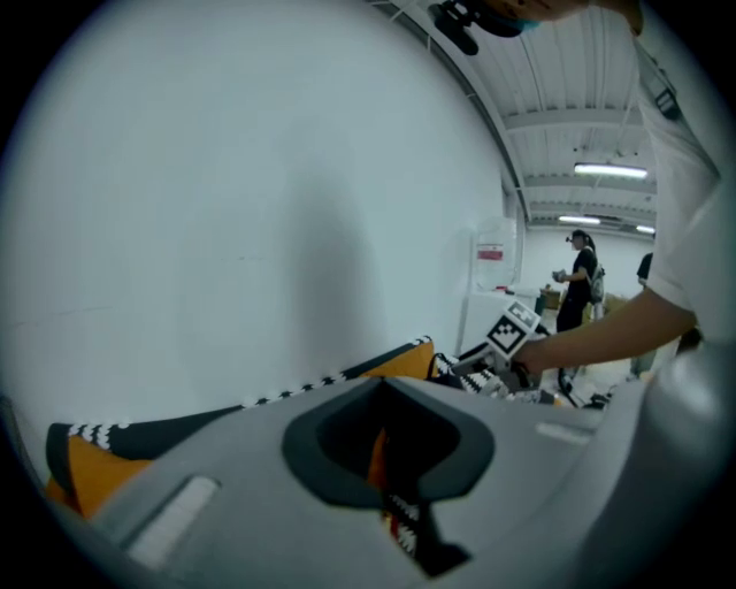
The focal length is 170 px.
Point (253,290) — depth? I'd say 36.7 centimetres.
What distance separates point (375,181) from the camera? Maybe 54.0 centimetres.
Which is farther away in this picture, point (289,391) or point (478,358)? point (289,391)
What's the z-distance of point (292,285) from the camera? Roughly 43.1 centimetres.
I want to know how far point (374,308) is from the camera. Its depth is about 62.0 centimetres.
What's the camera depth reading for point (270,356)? It's about 41.0 centimetres away.
